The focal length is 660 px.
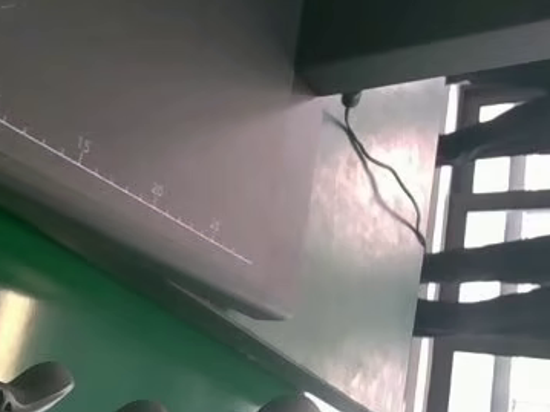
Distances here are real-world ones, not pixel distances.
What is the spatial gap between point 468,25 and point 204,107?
0.495ft

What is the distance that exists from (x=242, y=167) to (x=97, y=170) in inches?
4.48

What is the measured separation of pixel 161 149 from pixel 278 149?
0.11 metres

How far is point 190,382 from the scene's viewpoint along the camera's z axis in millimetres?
469

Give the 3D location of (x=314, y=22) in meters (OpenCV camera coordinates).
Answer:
(0.022, -0.115, 0.436)

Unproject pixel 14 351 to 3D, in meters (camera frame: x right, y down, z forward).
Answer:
(-0.142, 0.080, 0.339)

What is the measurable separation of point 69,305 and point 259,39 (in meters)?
0.19

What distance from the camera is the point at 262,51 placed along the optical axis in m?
0.40

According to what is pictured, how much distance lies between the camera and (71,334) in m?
0.38

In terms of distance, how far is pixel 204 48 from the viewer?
0.35 m

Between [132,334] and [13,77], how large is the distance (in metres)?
0.23

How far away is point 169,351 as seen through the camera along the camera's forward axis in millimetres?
451

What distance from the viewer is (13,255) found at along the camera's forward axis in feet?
1.13

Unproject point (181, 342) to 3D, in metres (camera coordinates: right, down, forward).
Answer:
(-0.067, 0.097, 0.463)

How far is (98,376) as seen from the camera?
39.3 cm

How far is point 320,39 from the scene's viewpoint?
16.94 inches

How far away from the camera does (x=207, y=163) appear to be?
34.5 cm
